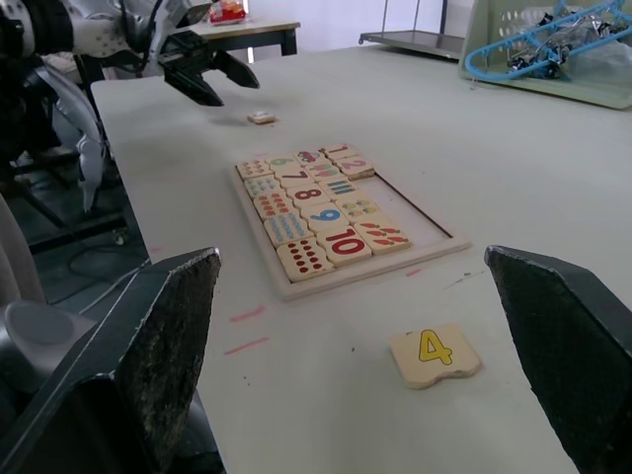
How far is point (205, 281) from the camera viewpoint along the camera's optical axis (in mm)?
93

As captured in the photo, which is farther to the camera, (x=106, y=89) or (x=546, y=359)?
(x=106, y=89)

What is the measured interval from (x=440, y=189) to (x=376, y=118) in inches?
7.50

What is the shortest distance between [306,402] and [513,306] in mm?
109

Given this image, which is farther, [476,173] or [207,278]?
[476,173]

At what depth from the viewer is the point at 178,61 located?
1.534 feet

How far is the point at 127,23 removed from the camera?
1.434 feet

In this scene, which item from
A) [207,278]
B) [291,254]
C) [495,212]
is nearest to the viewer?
[207,278]

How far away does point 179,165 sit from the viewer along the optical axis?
392 millimetres

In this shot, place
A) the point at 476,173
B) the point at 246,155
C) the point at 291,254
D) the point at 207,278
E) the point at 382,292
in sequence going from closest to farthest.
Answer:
the point at 207,278 < the point at 382,292 < the point at 291,254 < the point at 476,173 < the point at 246,155

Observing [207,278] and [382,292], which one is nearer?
[207,278]

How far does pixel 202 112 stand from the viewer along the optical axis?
0.538 metres

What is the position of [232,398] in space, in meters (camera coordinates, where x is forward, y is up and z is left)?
(0.173, -0.073, 0.036)

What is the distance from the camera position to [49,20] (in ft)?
1.333

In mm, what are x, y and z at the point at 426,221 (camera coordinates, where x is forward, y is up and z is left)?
(280, 10, -81)

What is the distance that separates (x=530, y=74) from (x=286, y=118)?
1.167ft

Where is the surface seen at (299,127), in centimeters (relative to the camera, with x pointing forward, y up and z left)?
(46.3, 12.8, 1.7)

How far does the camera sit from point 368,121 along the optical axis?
46.4 centimetres

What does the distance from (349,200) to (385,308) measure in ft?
0.364

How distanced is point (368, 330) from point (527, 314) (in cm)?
12.4

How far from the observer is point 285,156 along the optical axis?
14.96 inches

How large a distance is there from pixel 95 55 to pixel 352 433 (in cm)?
49.9

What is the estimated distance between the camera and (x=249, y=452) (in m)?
0.152
